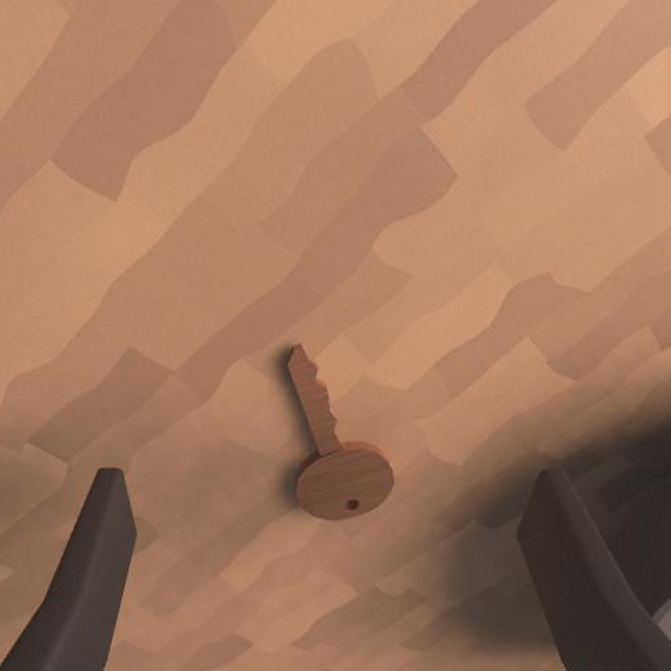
In the direction the gripper is pointing, how far off is the key (cm)? -> 2.3 cm.
would 1 cm of forward travel leave the gripper short of the surface at x=65, y=112 -> Yes.
How much lateral travel brings the tool tip in line with the key (cm)? -> Right: 0.3 cm.
Is the tool tip closer to the surface at x=105, y=164 or the surface at x=466, y=610? -> The surface at x=105, y=164.
How far should the hand move laterally to line up with the surface at x=65, y=112 (cm)? -> Left: 4.4 cm.
